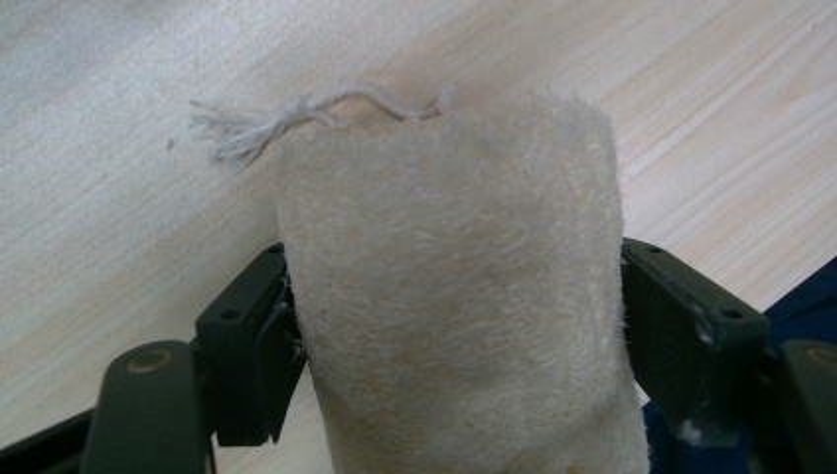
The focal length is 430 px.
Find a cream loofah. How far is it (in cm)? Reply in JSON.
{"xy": [451, 216], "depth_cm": 6.5}
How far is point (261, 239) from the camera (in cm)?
10.6
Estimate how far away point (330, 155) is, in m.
0.07
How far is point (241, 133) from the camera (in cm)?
9.8
